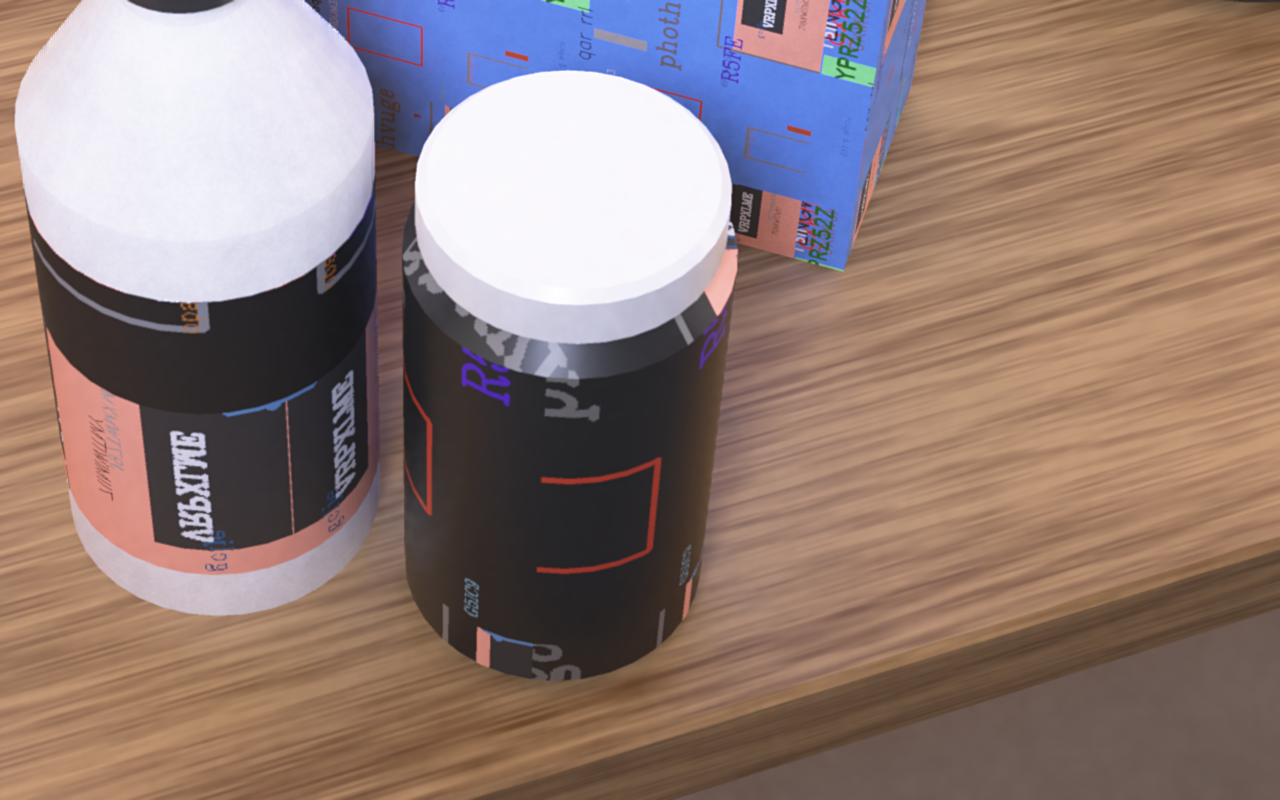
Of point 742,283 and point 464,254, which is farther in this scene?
point 742,283

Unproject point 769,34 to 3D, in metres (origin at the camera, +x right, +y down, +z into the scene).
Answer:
(0.028, -0.080, 0.681)

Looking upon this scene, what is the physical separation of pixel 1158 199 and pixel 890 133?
6.7 cm

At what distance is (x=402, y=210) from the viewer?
738 millimetres

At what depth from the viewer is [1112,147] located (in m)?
0.763

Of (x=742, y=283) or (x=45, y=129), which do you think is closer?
(x=45, y=129)

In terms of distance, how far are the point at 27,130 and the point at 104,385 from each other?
0.057 meters

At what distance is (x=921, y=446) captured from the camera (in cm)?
70.2

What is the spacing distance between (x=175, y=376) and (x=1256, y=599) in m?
0.257

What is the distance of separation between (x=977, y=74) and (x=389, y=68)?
0.150 m

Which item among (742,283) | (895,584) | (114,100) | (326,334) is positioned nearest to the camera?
(114,100)

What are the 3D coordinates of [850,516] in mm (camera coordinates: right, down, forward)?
(46, 26, 688)

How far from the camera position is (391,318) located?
0.717m

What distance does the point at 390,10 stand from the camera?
71.2 centimetres

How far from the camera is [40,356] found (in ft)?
2.310

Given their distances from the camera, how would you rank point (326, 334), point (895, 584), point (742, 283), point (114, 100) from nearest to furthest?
point (114, 100), point (326, 334), point (895, 584), point (742, 283)

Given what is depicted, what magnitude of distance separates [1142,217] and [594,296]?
9.07 inches

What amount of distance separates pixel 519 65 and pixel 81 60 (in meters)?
0.164

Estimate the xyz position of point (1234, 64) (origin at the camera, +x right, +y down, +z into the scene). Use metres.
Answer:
(0.149, -0.084, 0.783)

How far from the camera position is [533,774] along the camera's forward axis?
0.644 metres

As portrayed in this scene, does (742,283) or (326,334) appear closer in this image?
(326,334)

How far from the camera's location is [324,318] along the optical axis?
60.4 cm

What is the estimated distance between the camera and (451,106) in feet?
2.397
